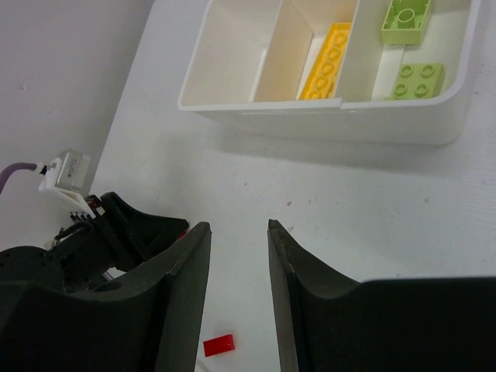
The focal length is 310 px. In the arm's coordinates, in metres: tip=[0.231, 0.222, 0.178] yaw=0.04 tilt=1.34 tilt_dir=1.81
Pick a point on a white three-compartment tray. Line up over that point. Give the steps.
White three-compartment tray: at (257, 48)
Spot straight below the gripper: (363, 263)
Error right in the image ≈ -0.082 m
Error up in the image ≈ 0.277 m
Image right, in the arm's axes = (cos(yaw), sin(yaw)) = (cos(0.04), sin(0.04)) = (0.999, 0.040)
Image up, in the arm's axes = (-sin(yaw), cos(yaw)) = (-0.040, 0.999)
Move = error right × image right + error up × image up = -0.082 × (0.999, 0.040) + 0.277 × (-0.040, 0.999) = (-0.093, 0.273) m
Target = tip + move = (0.231, 0.222) + (-0.093, 0.273) = (0.138, 0.495) m
Length of the move = √((-0.093)² + 0.273²) = 0.288 m
Lined up before the move (within 0.02 m)? 0.288 ≥ 0.02, so no
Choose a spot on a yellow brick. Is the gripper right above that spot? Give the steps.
Yellow brick: at (322, 77)
Spot straight below the gripper: (363, 263)
Error right in the image ≈ -0.004 m
Error up in the image ≈ 0.184 m
Image right, in the arm's axes = (cos(yaw), sin(yaw)) = (cos(0.04), sin(0.04)) = (0.999, 0.040)
Image up, in the arm's axes = (-sin(yaw), cos(yaw)) = (-0.040, 0.999)
Move = error right × image right + error up × image up = -0.004 × (0.999, 0.040) + 0.184 × (-0.040, 0.999) = (-0.011, 0.184) m
Target = tip + move = (0.231, 0.222) + (-0.011, 0.184) = (0.220, 0.406) m
Length of the move = √((-0.011)² + 0.184²) = 0.184 m
Lined up (within 0.02 m)? 0.184 ≥ 0.02, so no
